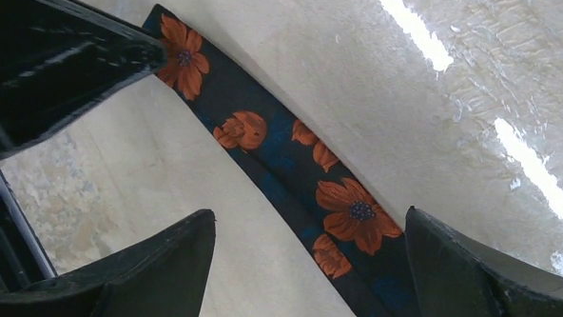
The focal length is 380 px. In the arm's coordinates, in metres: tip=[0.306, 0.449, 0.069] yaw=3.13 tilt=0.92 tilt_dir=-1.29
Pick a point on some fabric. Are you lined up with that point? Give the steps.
Fabric: pixel (356, 244)
Going straight down, the gripper lands at: (340, 205)
Error right in the image ≈ 0.008 m
Error up in the image ≈ -0.019 m
Image right, in the arm's axes = (cos(yaw), sin(yaw)) = (cos(3.13), sin(3.13)) = (-1.000, 0.012)
Image up, in the arm's axes = (-sin(yaw), cos(yaw)) = (-0.012, -1.000)
Move = error right × image right + error up × image up = 0.008 × (-1.000, 0.012) + (-0.019) × (-0.012, -1.000) = (-0.008, 0.019) m
New position = tip + move = (0.306, 0.449) + (-0.008, 0.019) = (0.298, 0.468) m
Distance to move = √((-0.008)² + 0.019²) = 0.021 m
Lined up (within 0.02 m)? 0.021 ≥ 0.02, so no
